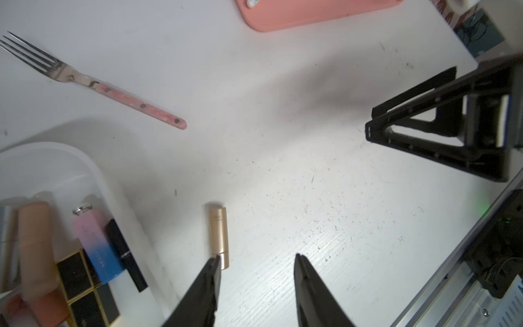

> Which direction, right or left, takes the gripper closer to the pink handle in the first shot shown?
left
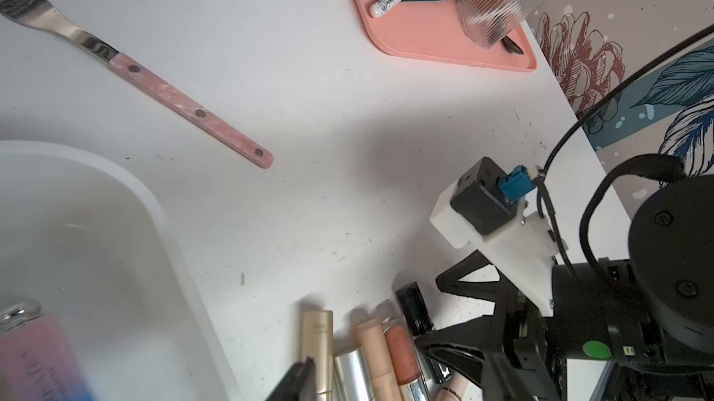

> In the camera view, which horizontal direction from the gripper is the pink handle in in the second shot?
left
